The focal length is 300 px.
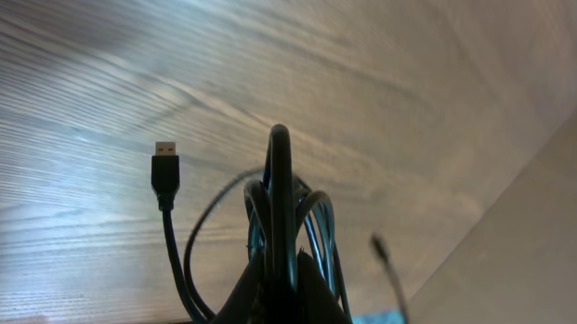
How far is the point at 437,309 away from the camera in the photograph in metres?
0.912

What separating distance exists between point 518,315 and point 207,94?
93.4 cm

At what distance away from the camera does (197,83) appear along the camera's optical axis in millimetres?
297

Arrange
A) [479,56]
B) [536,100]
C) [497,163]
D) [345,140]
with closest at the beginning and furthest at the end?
[345,140] → [479,56] → [536,100] → [497,163]

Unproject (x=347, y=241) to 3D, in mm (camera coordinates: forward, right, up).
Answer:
(592, 115, -157)

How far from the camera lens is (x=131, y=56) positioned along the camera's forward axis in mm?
258

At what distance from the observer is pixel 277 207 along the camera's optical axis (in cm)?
8.2

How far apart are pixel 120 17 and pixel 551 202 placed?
3.247 feet

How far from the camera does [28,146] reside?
25.9 centimetres

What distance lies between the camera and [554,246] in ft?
2.439

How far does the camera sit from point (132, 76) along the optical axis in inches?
10.52

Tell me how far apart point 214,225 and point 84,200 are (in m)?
0.156

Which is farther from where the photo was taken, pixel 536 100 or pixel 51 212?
pixel 536 100

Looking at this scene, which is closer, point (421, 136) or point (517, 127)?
point (421, 136)

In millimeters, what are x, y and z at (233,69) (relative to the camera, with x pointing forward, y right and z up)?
(306, -55, 94)

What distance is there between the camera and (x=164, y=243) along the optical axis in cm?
38.6

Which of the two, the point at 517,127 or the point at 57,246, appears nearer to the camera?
the point at 57,246

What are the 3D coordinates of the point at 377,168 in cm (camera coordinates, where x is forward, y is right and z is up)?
(51.0, 15.0, -1.1)

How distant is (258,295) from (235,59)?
0.273 metres

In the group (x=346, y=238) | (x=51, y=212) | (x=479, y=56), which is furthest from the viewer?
(x=346, y=238)

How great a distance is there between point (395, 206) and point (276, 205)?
57.1cm

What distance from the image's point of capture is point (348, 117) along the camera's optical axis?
416mm

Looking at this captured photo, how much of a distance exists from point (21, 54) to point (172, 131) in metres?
0.128
